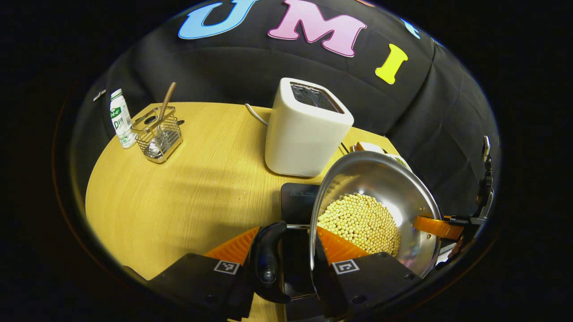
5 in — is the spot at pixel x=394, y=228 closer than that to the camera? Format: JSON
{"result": false}
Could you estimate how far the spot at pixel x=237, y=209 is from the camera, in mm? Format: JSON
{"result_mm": 222}
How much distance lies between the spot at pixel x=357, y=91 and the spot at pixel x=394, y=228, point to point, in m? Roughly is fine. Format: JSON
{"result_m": 0.64}
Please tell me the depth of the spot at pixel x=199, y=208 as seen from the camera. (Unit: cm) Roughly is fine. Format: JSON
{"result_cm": 20}
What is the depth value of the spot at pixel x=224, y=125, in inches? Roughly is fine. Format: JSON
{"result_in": 15}
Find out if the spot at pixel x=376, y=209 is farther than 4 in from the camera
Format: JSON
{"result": true}
